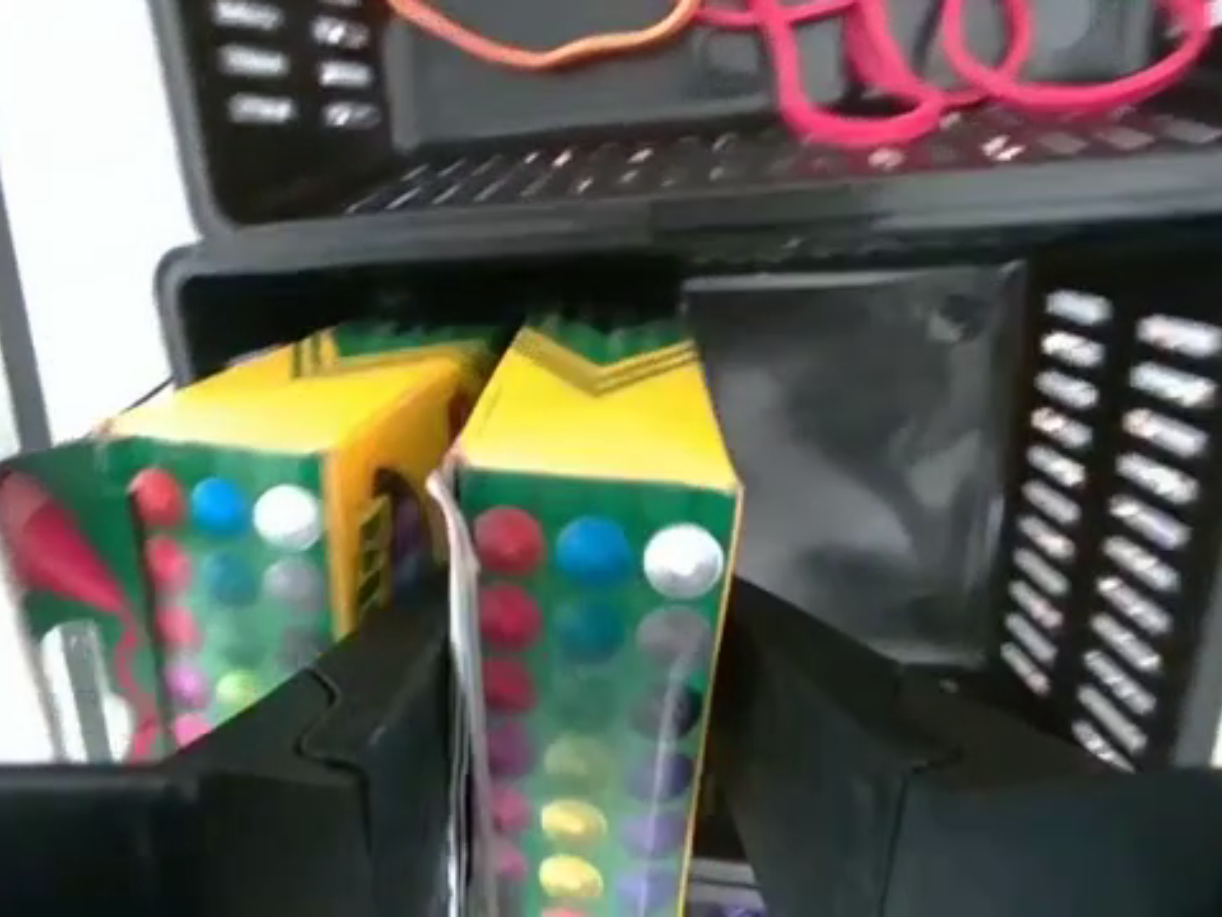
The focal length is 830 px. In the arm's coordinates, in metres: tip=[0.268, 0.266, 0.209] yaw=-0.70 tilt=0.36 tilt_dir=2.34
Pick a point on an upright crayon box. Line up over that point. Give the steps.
Upright crayon box: pixel (591, 587)
Where the gripper would land: (584, 609)
Offset right in the image ≈ 0.008 m
Offset up in the image ≈ 0.016 m
Image right, in the arm's axes = (cos(yaw), sin(yaw)) = (cos(-0.70), sin(-0.70)) = (0.765, -0.644)
Image up, in the arm's axes = (-sin(yaw), cos(yaw)) = (0.644, 0.765)
Move = offset right × image right + offset up × image up = 0.008 × (0.765, -0.644) + 0.016 × (0.644, 0.765) = (0.016, 0.007) m
New position = tip + move = (0.268, 0.266) + (0.016, 0.007) = (0.284, 0.273) m
Distance to move = √(0.016² + 0.007²) = 0.017 m
Lined up before the move (within 0.02 m)? 0.017 < 0.02, so yes
